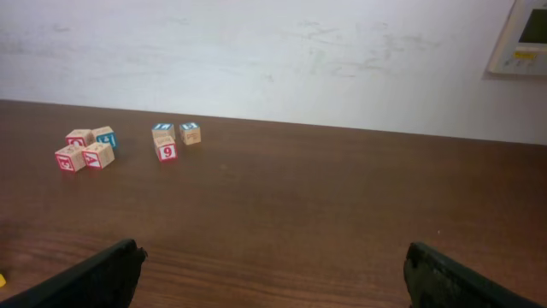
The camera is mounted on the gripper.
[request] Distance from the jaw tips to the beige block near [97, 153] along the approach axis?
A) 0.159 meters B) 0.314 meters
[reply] B
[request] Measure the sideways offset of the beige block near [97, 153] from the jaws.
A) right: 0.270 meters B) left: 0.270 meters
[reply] B
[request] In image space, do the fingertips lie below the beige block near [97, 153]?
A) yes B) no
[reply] A
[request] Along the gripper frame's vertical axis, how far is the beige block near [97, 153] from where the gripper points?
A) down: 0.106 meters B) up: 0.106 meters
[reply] A
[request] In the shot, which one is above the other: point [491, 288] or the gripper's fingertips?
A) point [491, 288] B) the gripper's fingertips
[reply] B
